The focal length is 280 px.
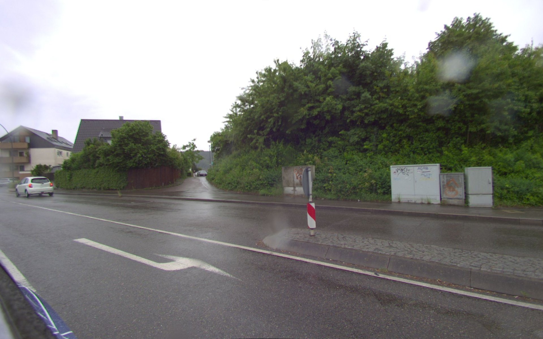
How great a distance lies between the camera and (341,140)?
16.4 metres

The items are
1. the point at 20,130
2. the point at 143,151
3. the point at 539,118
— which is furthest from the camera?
the point at 20,130

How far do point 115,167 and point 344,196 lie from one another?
18754 mm

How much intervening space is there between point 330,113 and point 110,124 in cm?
3468

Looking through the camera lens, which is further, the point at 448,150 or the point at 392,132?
the point at 392,132

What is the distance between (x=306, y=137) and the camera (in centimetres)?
1801

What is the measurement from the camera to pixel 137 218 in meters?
9.64

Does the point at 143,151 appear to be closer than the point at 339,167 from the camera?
No

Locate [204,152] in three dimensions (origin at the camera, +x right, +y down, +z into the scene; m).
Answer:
(-10.56, -2.65, 47.40)

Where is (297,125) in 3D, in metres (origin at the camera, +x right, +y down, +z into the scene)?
(1.82, -2.50, 16.94)

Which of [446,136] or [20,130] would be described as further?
[20,130]

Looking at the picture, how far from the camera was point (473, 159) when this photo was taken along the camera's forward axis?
41.4 ft

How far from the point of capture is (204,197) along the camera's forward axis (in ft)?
51.5

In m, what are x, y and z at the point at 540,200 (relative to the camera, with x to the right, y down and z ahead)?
(9.85, 1.12, 10.16)

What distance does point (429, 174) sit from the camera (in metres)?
11.3

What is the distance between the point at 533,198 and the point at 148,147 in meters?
22.8

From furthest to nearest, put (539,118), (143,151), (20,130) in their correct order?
(20,130) → (143,151) → (539,118)

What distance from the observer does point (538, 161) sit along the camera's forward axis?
480 inches

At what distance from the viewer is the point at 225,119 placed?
2566 cm

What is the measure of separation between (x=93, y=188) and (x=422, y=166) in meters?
25.1

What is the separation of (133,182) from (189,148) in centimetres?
2516

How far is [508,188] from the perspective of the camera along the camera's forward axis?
35.1 feet

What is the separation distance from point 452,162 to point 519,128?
11.9 feet
